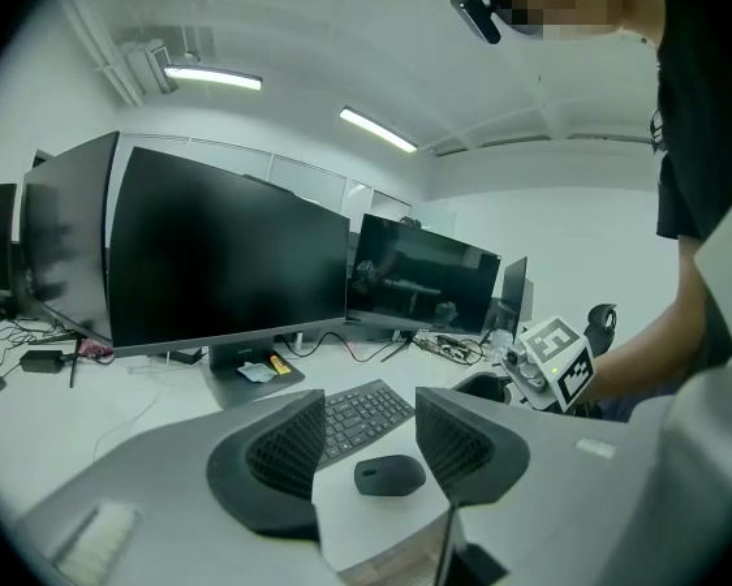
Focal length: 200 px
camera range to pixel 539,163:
197.3 centimetres
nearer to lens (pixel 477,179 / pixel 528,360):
pixel 528,360
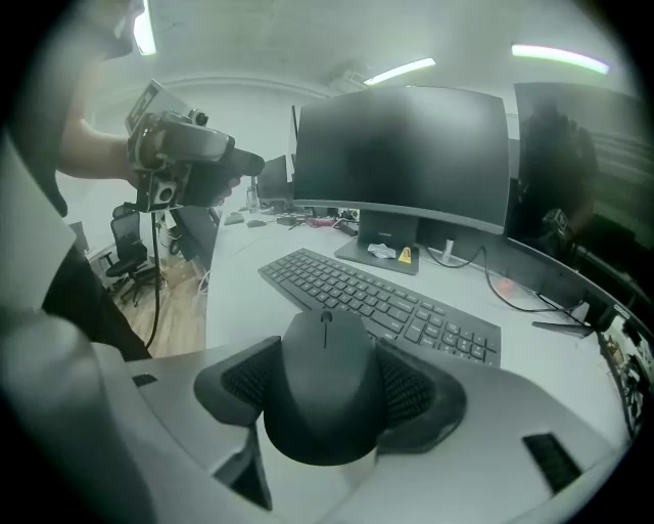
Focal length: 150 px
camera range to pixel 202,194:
15.8 centimetres
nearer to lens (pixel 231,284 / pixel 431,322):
pixel 431,322
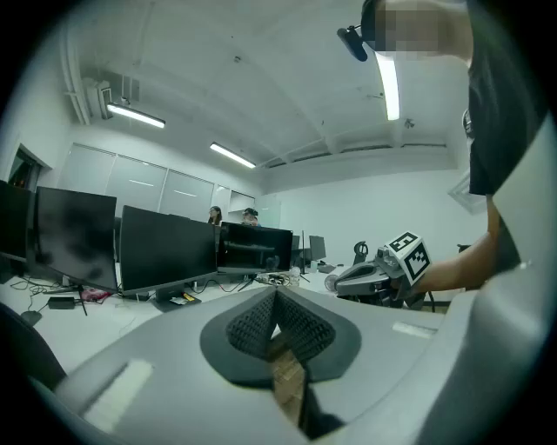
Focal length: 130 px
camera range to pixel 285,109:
222.6 centimetres
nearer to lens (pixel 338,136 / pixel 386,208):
pixel 386,208
